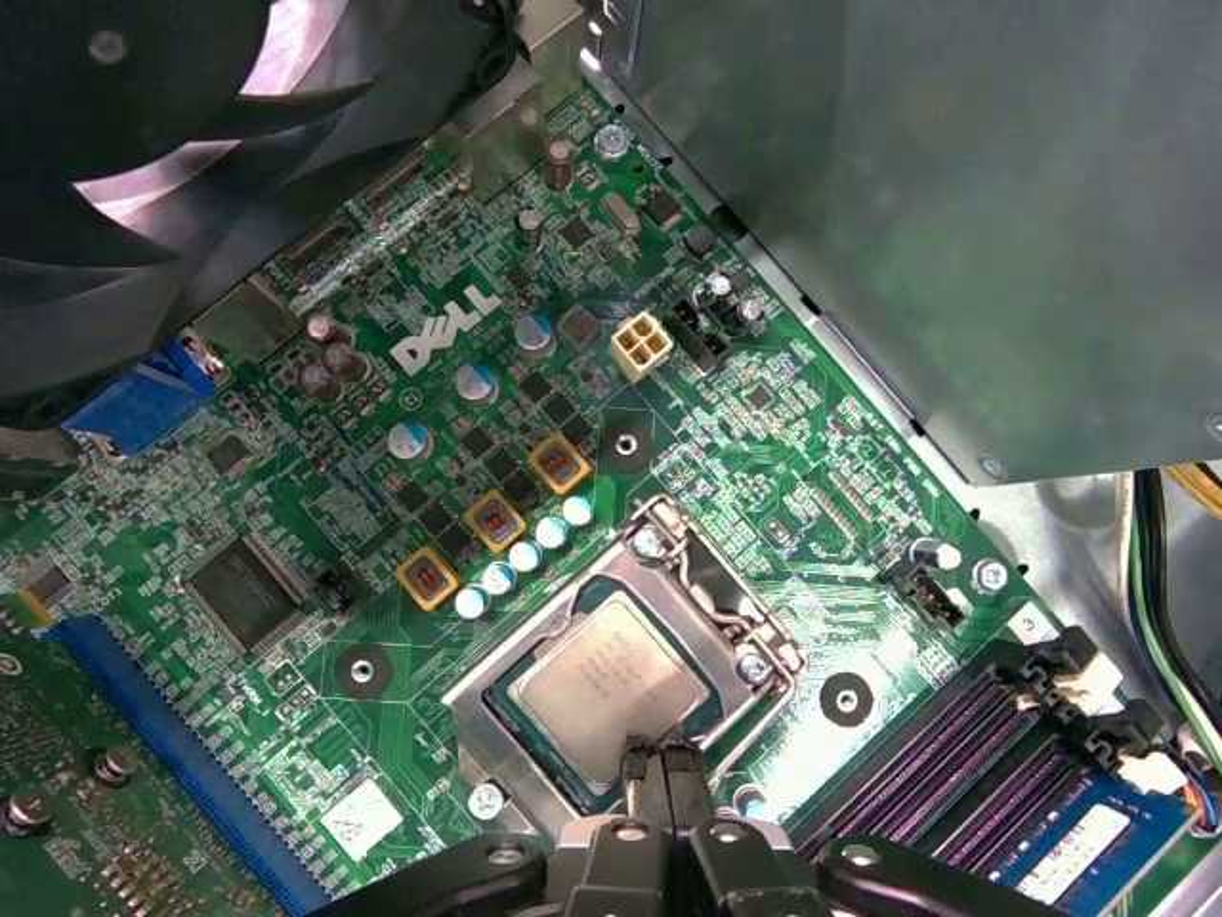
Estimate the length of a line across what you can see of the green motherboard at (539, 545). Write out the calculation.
Real span ≈ 16.1 cm
Edges: (246, 795), (805, 320)
Span in the image = sqrt((805 - 246)^2 + (795 - 320)^2) = 734 px
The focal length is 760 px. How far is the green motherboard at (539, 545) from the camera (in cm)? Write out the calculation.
Depth = focal length * real span / span in the image = 760 * 16.1 / 734 = 16.7 cm
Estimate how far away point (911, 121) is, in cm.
11.7
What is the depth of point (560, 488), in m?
0.160
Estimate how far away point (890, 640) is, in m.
0.170
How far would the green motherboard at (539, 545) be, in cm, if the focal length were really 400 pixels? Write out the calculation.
Depth = focal length * real span / span in the image = 400 * 16.1 / 734 = 8.8 cm
